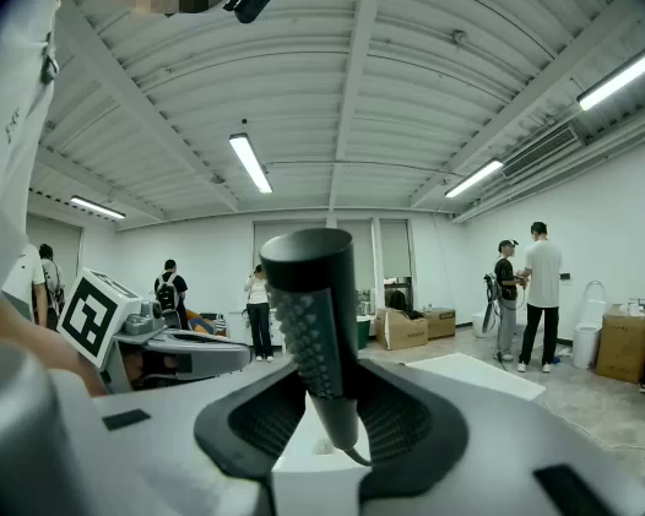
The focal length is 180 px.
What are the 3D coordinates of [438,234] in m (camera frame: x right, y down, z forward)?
(2.556, -0.539, 3.673)

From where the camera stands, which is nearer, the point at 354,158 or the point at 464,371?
the point at 464,371

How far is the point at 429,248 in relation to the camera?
3.62 m

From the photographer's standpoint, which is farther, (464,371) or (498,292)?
(498,292)

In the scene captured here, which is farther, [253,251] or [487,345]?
[253,251]

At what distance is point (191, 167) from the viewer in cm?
194.0

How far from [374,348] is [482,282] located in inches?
108.49

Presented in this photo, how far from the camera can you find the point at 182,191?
274.6 centimetres

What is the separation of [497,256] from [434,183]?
1.98 meters

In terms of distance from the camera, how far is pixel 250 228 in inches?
140.28

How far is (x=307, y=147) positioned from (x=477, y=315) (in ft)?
12.62

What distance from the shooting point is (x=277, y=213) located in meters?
3.62

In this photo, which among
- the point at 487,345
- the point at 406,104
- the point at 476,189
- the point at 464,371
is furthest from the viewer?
the point at 476,189

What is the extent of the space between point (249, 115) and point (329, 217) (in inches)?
91.90

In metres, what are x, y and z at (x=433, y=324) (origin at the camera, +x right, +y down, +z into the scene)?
(1.957, 1.168, 2.849)

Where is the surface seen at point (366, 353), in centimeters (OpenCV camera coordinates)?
(67.9, 151.9, 268.6)

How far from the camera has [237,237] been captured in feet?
11.57

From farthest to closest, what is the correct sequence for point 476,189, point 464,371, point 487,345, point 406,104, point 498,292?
1. point 476,189
2. point 487,345
3. point 498,292
4. point 406,104
5. point 464,371

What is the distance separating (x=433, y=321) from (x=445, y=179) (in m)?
2.35

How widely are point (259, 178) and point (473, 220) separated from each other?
14.236ft

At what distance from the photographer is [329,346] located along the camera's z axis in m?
0.07

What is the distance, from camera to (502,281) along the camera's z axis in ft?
5.51

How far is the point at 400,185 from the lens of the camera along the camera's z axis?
3.07 meters
